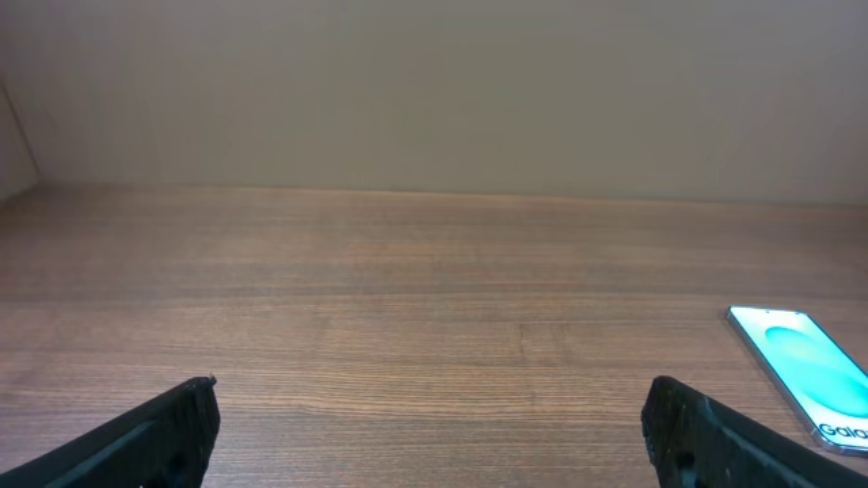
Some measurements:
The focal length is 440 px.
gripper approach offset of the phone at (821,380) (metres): 0.181
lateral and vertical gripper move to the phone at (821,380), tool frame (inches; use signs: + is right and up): (+11.5, -6.5)
